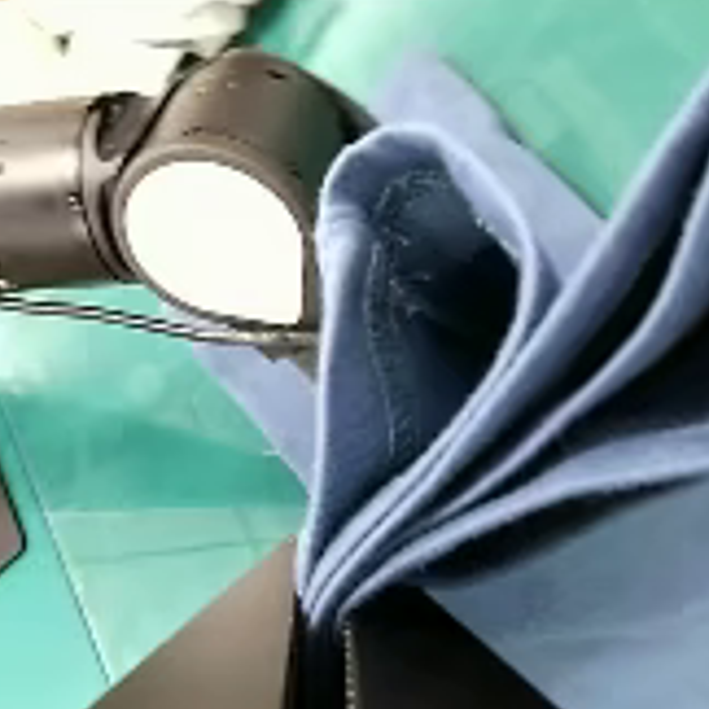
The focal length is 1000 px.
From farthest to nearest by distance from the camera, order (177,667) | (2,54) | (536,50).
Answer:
(2,54) > (536,50) > (177,667)

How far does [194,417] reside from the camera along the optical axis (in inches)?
22.65

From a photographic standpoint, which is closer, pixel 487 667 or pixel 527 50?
pixel 487 667

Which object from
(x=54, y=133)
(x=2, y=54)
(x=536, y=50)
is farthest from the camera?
(x=2, y=54)

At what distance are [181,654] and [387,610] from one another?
0.028m

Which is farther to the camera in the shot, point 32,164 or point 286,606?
point 32,164

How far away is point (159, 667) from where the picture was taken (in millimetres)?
113

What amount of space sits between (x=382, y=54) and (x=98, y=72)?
21.2cm

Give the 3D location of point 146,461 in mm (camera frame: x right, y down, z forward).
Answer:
(-124, 64, 587)

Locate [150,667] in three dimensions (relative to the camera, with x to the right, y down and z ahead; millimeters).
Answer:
(-24, 36, 113)

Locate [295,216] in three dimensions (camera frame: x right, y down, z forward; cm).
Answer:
(-1.8, -4.2, 31.2)

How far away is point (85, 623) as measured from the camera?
584mm

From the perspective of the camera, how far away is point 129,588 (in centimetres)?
57.3

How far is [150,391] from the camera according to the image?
0.597 m

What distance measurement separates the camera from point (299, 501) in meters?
0.526

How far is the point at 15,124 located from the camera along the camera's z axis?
37.0 centimetres

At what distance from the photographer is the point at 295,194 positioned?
1.015 feet

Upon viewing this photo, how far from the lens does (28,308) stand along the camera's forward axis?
2.167 ft

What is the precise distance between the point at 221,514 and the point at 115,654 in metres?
0.109

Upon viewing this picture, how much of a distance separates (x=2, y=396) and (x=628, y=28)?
1.454 feet

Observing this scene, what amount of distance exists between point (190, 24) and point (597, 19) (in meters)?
0.247

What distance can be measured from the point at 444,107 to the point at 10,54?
356mm

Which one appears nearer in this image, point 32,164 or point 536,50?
point 32,164
